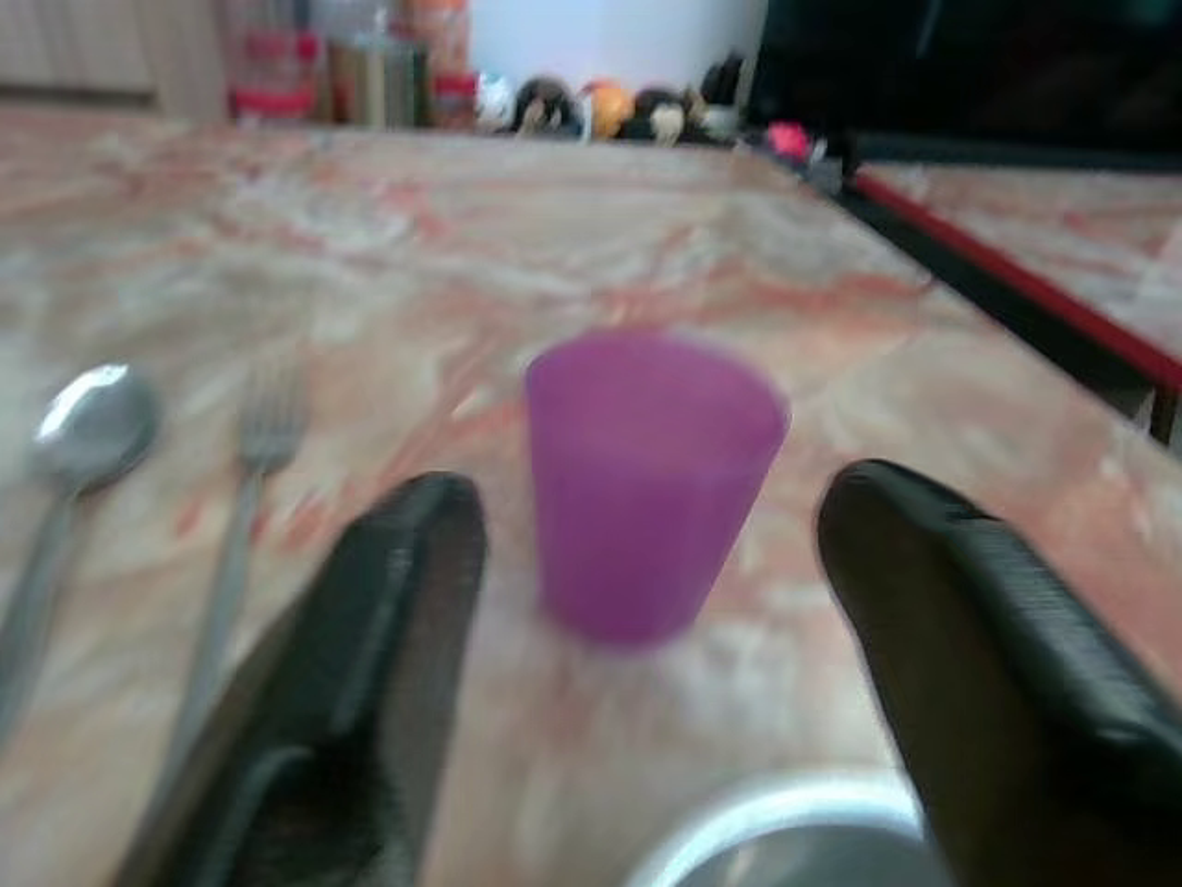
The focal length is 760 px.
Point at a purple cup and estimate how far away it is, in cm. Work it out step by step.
Location: (634, 531)
Edges: (536, 495), (762, 478)
Size in the image = sqrt((762 - 536)^2 + (495 - 478)^2) = 227 px
True size ≈ 6.0 cm
Depth = focal length * true size / size in the image = 760 * 6.0 / 227 = 20.1 cm
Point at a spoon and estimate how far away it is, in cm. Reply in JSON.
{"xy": [100, 424], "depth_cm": 27.7}
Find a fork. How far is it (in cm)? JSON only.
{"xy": [272, 420], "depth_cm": 31.2}
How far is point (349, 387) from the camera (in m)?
0.342
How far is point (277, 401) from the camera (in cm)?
32.6
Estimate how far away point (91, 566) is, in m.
0.239
